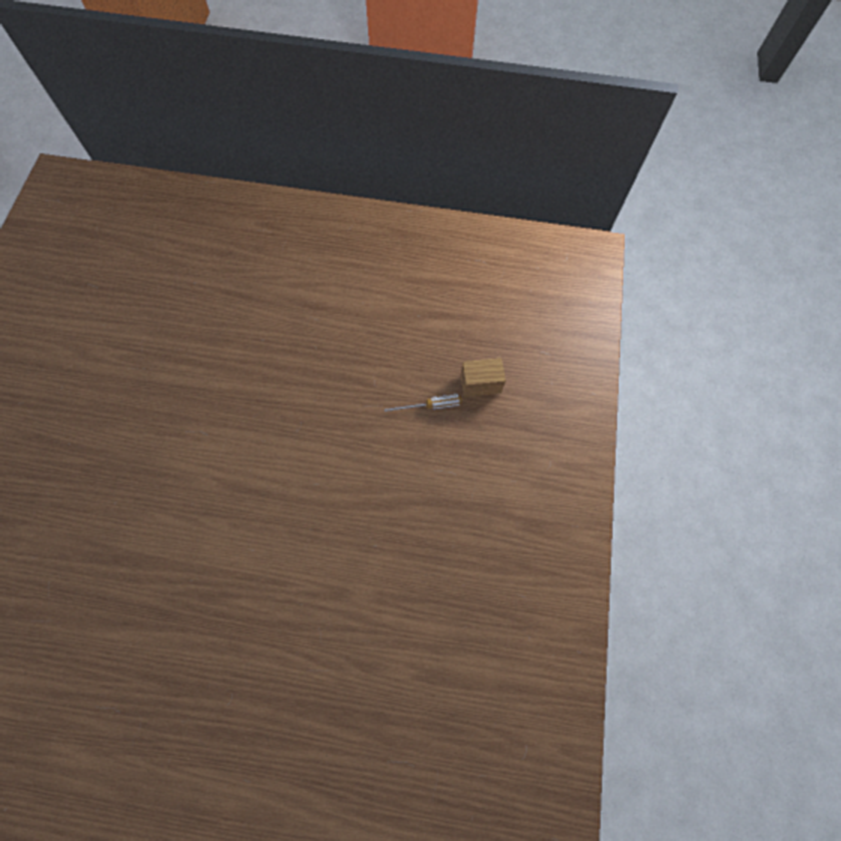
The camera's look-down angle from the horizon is 69 deg.
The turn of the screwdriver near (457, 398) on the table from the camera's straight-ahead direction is 79 deg.
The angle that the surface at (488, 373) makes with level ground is 0 deg.
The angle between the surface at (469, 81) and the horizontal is 90 deg.
